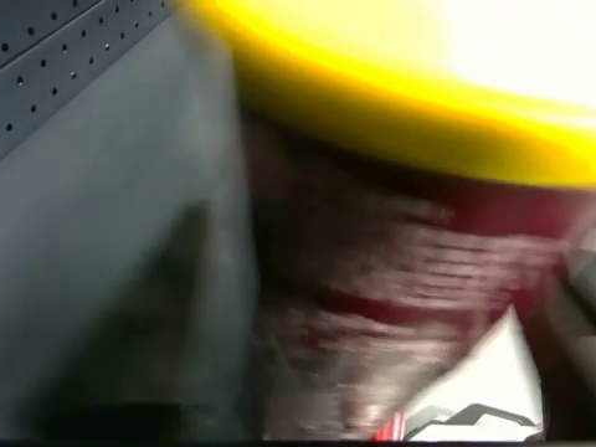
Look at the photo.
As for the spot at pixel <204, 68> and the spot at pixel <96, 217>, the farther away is the spot at pixel <204, 68>.
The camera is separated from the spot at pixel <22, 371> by 213 millimeters.
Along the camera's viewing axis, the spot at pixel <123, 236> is 268 millimeters out.
